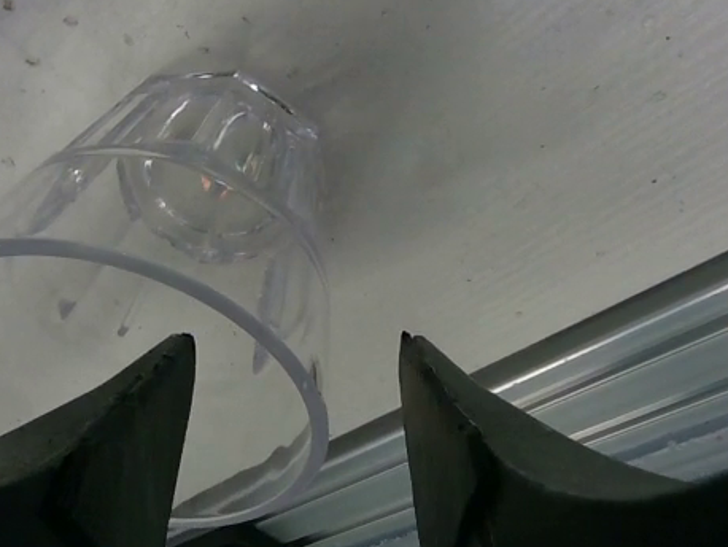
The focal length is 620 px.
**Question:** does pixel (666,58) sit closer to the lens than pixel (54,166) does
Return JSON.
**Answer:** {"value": true}

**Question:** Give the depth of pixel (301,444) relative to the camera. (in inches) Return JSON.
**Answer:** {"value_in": 10.5}

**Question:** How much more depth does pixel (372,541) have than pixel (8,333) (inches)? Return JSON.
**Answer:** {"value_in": 3.0}

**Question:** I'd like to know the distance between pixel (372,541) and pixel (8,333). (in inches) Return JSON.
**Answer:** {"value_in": 7.7}

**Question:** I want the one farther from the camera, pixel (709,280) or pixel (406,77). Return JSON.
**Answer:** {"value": "pixel (709,280)"}

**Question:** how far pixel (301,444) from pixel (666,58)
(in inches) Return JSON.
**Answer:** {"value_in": 7.7}

